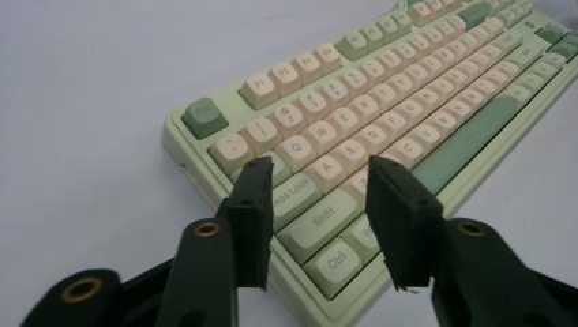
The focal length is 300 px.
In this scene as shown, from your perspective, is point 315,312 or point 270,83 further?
point 270,83

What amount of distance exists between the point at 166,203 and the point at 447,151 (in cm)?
16.4

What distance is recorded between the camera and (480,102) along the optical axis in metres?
0.199

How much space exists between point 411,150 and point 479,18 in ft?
0.596

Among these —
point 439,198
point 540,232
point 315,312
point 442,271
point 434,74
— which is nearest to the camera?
point 442,271

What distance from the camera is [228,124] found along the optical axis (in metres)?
0.168

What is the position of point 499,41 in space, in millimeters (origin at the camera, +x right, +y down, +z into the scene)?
(177, -103, 247)

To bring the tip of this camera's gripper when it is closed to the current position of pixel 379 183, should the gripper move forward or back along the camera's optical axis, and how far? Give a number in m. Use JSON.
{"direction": "back", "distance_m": 0.024}

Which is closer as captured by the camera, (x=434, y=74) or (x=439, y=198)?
(x=439, y=198)

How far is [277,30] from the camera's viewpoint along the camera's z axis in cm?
27.7

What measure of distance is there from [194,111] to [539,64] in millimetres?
267

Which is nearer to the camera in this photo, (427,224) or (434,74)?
(427,224)

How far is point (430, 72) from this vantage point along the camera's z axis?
213 mm

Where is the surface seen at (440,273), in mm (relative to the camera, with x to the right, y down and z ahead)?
(36, 26, 70)

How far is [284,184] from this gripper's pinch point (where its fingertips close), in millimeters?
37

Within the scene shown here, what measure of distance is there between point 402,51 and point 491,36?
0.103 metres

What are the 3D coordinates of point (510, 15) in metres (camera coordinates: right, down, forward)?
(0.206, -0.138, 0.273)

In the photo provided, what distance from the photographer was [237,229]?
0.074 meters

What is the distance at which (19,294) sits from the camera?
13.4 cm

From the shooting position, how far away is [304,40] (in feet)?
0.892

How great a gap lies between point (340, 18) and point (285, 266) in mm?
264

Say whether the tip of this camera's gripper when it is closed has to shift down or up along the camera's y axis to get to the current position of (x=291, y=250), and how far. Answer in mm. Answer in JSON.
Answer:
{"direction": "down", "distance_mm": 31}

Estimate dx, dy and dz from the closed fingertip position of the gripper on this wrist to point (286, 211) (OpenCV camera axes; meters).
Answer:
(-0.011, 0.015, 0.025)

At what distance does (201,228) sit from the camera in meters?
0.070

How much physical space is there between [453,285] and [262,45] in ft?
0.800

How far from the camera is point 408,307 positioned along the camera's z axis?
5.78 inches

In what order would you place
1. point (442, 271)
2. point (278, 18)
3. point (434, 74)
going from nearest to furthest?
point (442, 271)
point (434, 74)
point (278, 18)
